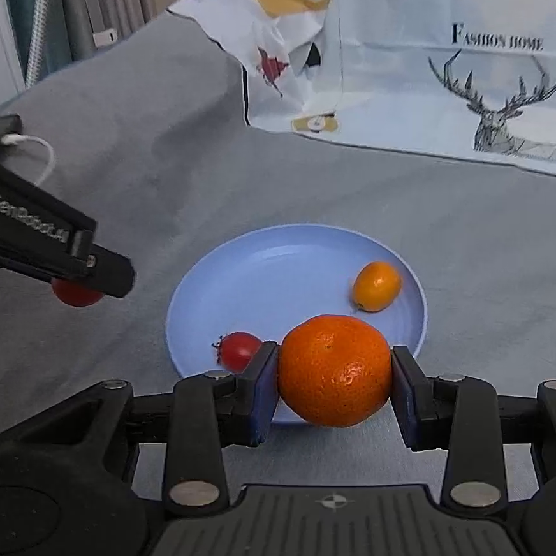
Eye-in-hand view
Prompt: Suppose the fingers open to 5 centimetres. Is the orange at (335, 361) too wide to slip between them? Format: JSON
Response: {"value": false}

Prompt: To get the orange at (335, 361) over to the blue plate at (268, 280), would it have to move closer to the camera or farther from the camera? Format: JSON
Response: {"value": "farther"}

